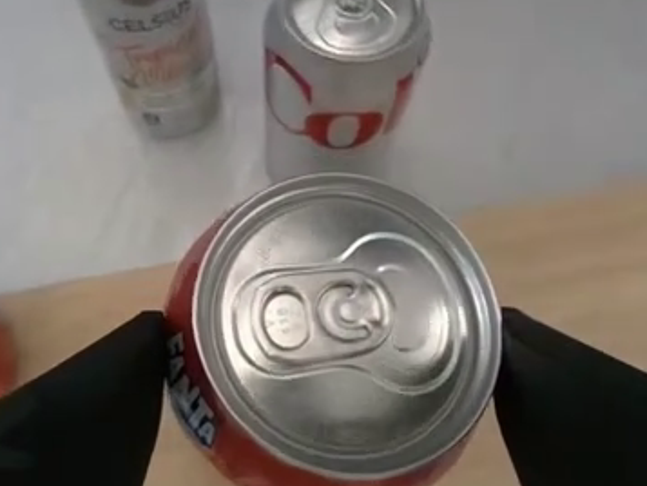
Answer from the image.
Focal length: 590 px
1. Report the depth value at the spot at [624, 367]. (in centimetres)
8.5 cm
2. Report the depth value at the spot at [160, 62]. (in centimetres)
26.2 cm
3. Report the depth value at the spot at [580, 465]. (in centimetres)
7.8 cm
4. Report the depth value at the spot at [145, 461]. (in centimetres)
9.1 cm
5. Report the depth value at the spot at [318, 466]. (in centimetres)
8.5 cm
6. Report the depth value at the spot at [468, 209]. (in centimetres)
32.8 cm
